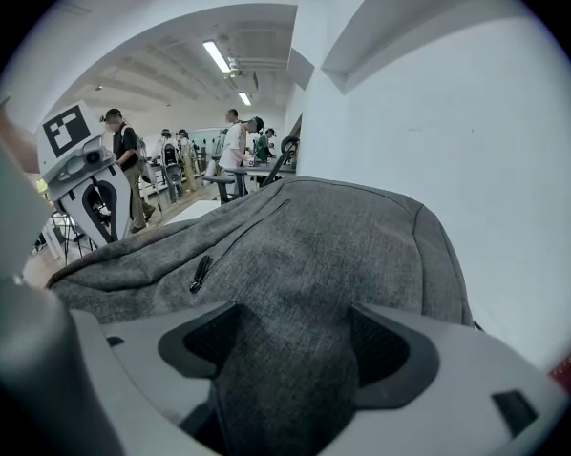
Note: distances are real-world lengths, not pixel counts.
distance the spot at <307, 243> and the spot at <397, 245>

8.5 cm

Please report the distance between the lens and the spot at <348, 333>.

9.5 cm

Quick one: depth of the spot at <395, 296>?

8.4 cm

